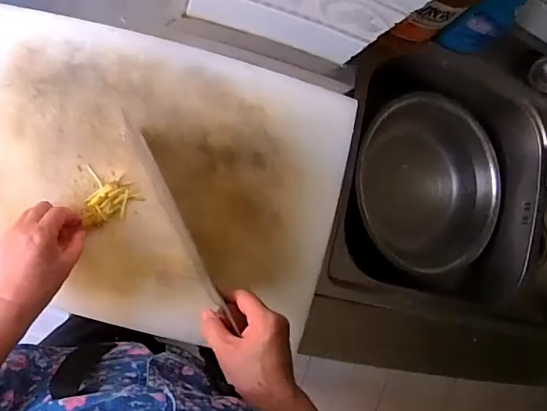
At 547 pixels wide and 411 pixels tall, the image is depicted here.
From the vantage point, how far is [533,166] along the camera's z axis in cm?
78.7

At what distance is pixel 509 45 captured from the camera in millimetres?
713

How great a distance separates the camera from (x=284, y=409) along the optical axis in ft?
1.289

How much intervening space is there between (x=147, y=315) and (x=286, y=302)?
0.544 ft

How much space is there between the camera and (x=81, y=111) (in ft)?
1.705

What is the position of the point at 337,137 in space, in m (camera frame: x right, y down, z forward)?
(0.082, -0.085, 0.607)

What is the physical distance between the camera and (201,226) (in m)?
0.532

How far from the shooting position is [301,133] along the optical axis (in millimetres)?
588

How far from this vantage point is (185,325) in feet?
1.773

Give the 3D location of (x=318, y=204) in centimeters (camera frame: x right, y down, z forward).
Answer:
(5.6, -0.1, 59.3)

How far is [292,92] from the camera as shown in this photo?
1.932ft

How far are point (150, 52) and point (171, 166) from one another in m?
0.143

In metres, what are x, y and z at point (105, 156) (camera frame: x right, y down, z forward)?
(-0.190, -0.056, 0.523)

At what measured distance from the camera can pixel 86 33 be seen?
520mm
